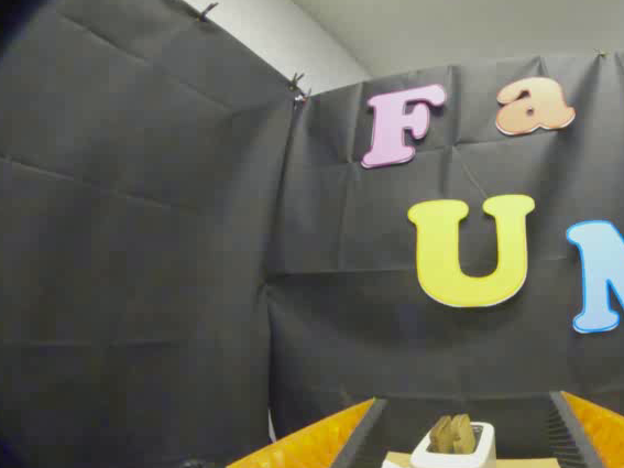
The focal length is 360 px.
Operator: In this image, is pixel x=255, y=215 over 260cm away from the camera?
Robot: no
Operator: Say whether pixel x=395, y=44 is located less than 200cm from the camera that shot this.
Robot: no
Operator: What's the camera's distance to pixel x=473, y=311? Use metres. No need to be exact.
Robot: Close to 0.80m.
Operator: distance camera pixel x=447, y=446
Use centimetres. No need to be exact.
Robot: Roughly 53cm from the viewpoint.
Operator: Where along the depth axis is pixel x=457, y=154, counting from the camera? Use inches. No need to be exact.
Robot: The depth is 38in.
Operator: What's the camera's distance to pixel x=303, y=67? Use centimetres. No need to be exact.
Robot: 261cm from the camera.
